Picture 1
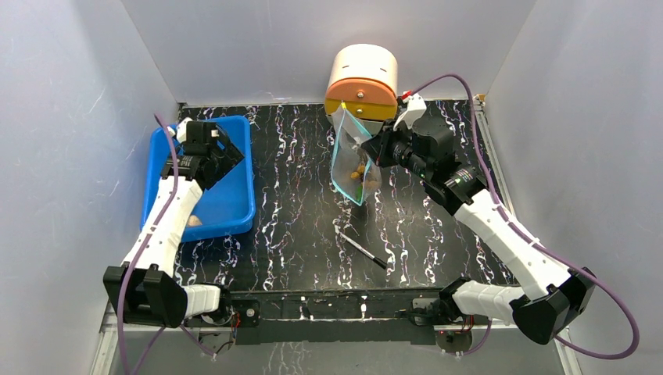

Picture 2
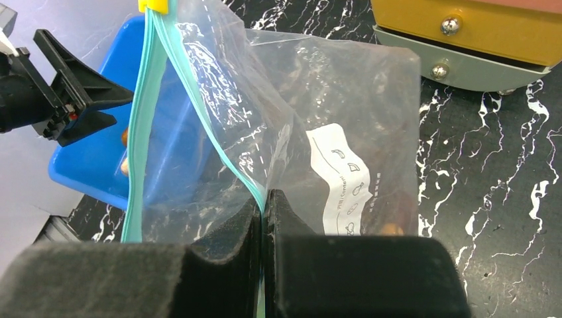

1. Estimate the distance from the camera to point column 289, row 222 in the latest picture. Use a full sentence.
From the lens, point column 289, row 222 in the latest picture is about 0.099m away.
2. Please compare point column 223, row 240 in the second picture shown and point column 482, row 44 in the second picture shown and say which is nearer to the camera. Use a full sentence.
For point column 223, row 240 in the second picture shown versus point column 482, row 44 in the second picture shown, closer to the camera is point column 223, row 240 in the second picture shown.
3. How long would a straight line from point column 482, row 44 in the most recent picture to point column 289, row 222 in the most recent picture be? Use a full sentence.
The direct distance between point column 482, row 44 in the most recent picture and point column 289, row 222 in the most recent picture works out to 0.362m.
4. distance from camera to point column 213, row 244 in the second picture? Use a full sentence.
The distance between the lens and point column 213, row 244 in the second picture is 0.080m.
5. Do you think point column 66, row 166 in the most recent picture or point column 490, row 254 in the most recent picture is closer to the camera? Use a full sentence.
Comparing how far point column 66, row 166 in the most recent picture and point column 490, row 254 in the most recent picture are from the camera, the nearer is point column 490, row 254 in the most recent picture.
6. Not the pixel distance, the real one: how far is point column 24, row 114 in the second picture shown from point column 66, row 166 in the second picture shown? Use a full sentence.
As the crow flies, point column 24, row 114 in the second picture shown to point column 66, row 166 in the second picture shown is 0.296m.
